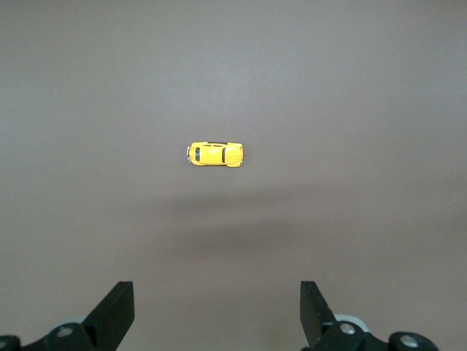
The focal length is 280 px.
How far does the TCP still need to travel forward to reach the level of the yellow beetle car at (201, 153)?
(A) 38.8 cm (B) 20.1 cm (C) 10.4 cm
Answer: (A) 38.8 cm
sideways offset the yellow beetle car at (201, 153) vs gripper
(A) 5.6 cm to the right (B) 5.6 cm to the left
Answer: (B) 5.6 cm to the left
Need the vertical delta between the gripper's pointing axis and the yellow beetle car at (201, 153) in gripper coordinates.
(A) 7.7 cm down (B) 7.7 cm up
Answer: (B) 7.7 cm up
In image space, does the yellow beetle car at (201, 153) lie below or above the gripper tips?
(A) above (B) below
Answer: (A) above
